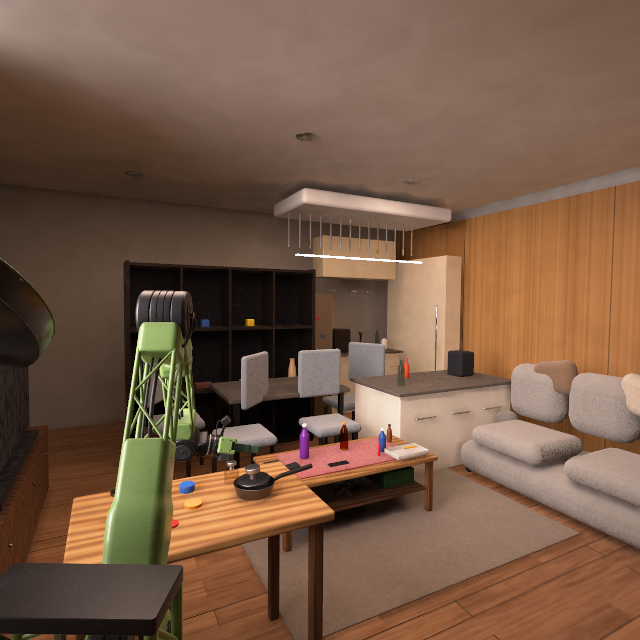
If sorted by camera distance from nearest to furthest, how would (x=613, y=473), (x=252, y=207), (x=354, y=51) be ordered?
(x=354, y=51) < (x=613, y=473) < (x=252, y=207)

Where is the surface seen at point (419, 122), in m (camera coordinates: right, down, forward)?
(0.751, -1.491, 3.161)

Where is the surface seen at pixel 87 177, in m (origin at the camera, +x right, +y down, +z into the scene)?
(-2.592, -1.588, 4.668)

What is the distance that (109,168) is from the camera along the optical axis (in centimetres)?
434.0

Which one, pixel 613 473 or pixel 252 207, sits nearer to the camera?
pixel 613 473

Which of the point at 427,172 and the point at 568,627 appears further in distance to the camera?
the point at 427,172

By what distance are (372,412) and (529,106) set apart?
2.908 meters

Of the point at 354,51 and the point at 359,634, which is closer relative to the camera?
the point at 359,634

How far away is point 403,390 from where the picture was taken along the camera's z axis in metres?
3.935

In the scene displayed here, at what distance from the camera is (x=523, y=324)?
5234 mm

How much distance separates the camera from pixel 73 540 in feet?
4.806

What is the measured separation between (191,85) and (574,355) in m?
4.576

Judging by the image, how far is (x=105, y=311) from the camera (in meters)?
5.507

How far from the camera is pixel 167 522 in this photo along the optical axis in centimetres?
85.6

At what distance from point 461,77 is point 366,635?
3.115 m

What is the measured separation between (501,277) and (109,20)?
4957mm

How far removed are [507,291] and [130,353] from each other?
14.901 feet

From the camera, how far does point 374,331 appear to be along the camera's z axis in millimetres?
7469

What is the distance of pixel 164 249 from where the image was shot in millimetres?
5806

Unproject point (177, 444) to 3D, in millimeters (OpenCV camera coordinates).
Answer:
(-427, 373, 1254)

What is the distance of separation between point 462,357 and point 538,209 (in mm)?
2076

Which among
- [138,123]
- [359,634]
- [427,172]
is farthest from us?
[427,172]

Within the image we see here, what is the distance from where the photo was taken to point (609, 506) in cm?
290.6
